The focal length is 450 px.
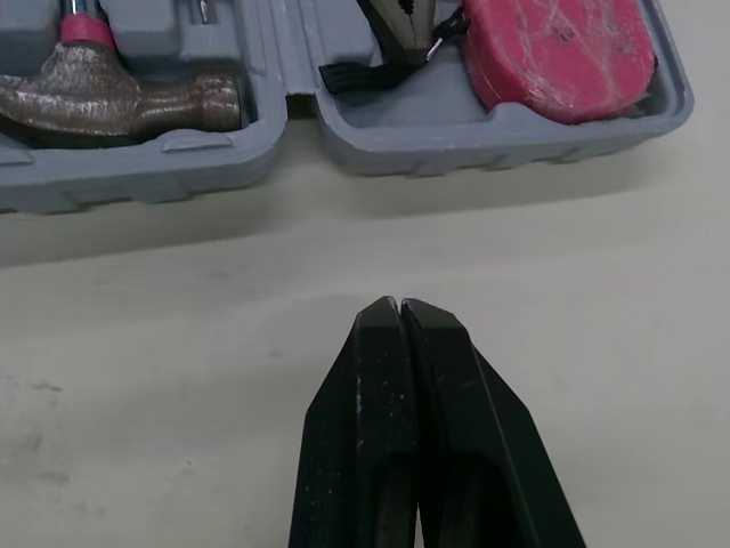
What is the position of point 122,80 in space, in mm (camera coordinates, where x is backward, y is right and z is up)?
(-106, -58, 47)

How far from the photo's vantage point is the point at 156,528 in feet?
0.328

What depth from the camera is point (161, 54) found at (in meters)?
0.114

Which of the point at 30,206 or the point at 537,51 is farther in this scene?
the point at 537,51

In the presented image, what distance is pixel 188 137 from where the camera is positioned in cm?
10.3

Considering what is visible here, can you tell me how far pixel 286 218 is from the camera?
0.124 meters

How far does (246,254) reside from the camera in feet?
0.391

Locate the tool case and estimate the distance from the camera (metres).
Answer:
[479, 143], 0.123 metres

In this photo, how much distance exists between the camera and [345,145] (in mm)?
114

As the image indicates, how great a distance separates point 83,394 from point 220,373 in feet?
0.101

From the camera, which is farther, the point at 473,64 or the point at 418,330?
the point at 473,64

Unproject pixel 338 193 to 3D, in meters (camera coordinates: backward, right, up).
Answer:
(-0.129, -0.008, 0.024)

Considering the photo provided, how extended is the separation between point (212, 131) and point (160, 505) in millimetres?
88

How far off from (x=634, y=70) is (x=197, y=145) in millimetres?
129

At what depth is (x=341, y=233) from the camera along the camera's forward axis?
12.6 cm

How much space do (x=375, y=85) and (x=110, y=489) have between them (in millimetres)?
120

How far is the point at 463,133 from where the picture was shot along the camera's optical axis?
0.122 meters
